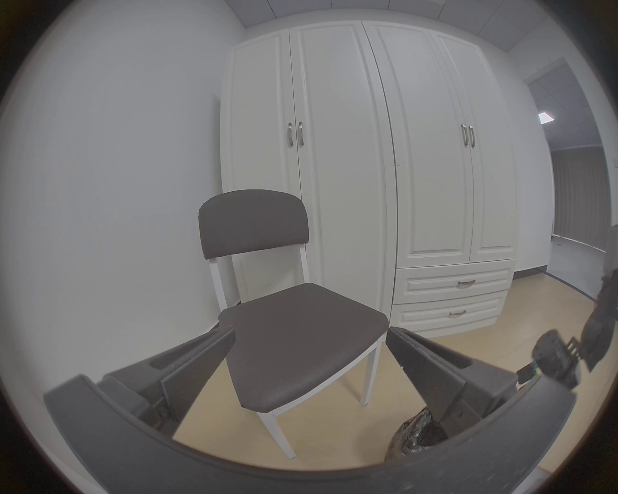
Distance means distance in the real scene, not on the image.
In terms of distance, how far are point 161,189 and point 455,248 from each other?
1383 millimetres

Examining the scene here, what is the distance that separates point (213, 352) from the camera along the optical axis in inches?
2.65

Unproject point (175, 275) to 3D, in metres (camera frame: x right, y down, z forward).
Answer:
(-0.646, 0.133, 0.668)

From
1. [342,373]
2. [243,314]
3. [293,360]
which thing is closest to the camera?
[293,360]

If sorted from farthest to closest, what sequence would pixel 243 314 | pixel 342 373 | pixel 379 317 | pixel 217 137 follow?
pixel 217 137
pixel 243 314
pixel 379 317
pixel 342 373

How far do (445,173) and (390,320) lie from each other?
0.735 meters

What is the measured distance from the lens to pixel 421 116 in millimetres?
514

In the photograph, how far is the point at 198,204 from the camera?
826 millimetres

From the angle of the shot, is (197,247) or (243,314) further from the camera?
(197,247)

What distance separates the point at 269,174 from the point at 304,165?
0.158m

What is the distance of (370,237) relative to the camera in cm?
68.1

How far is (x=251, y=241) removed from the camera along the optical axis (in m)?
0.525

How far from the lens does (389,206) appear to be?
63.8 centimetres

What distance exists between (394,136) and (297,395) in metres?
0.872

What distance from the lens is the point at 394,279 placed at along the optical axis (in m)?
0.702

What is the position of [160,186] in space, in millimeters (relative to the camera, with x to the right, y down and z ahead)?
(-681, -282, 580)

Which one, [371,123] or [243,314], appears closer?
[243,314]

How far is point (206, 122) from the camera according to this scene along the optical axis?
2.640ft

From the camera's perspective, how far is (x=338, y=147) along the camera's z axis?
0.618m

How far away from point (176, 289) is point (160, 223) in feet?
1.052

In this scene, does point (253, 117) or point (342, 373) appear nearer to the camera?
point (342, 373)

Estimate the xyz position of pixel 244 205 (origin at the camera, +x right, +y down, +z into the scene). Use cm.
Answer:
(-20.7, -13.8, 51.0)

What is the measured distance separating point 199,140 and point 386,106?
1018mm
